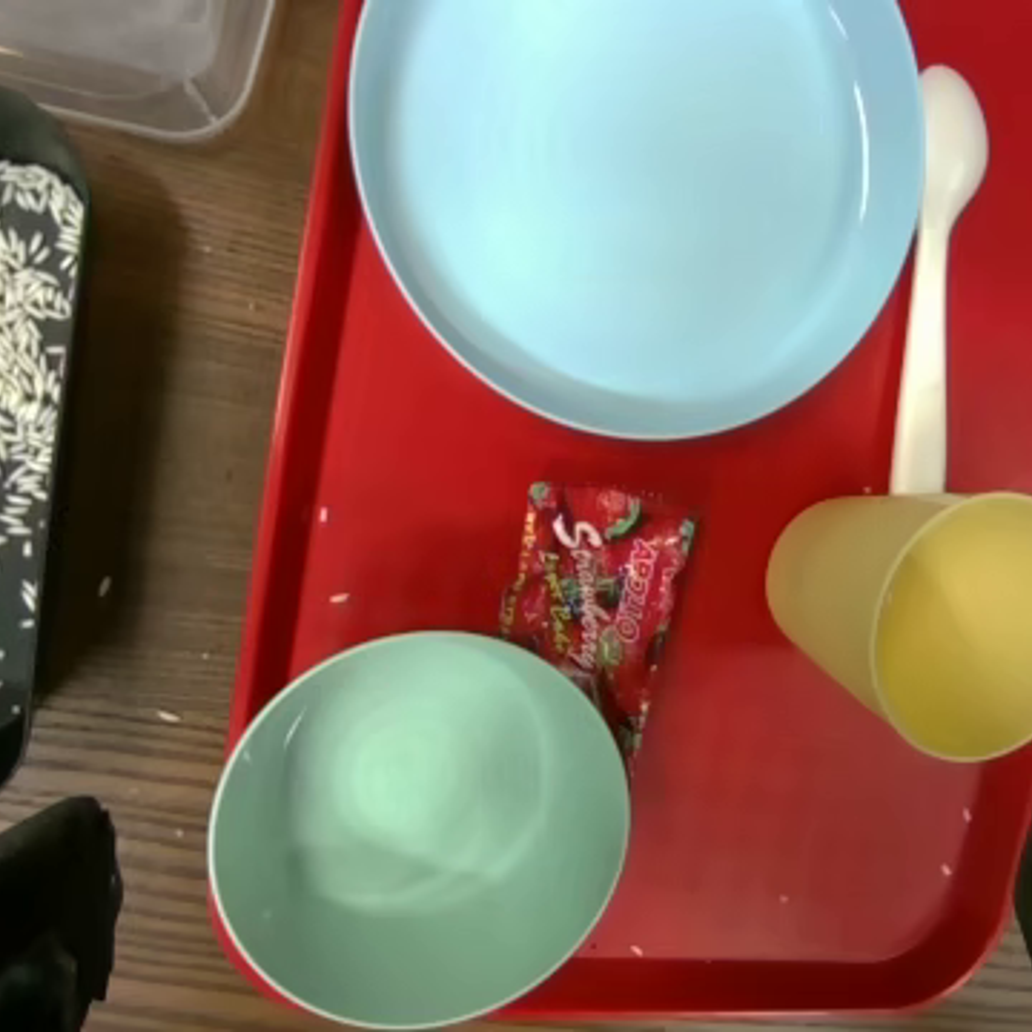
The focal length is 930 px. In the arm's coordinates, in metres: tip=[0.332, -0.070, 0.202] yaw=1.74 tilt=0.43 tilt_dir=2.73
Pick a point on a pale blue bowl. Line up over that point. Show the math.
Pale blue bowl: pixel (640, 159)
Where the gripper would land: (407, 557)
Error right in the picture ~ 0.075 m
Error up in the picture ~ 0.129 m
Picture right, in the arm's axes = (cos(yaw), sin(yaw)) = (cos(1.74), sin(1.74)) = (-0.168, 0.986)
Picture up, in the arm's axes = (-sin(yaw), cos(yaw)) = (-0.986, -0.168)
Move = error right * picture right + error up * picture up = 0.075 * (-0.168, 0.986) + 0.129 * (-0.986, -0.168) = (-0.140, 0.052) m
New position = tip + move = (0.332, -0.070) + (-0.140, 0.052) = (0.192, -0.018) m
Distance to move = sqrt((-0.140)**2 + 0.052**2) = 0.149 m
Lined up to begin with (within 0.02 m)? 0.149 >= 0.02, so no
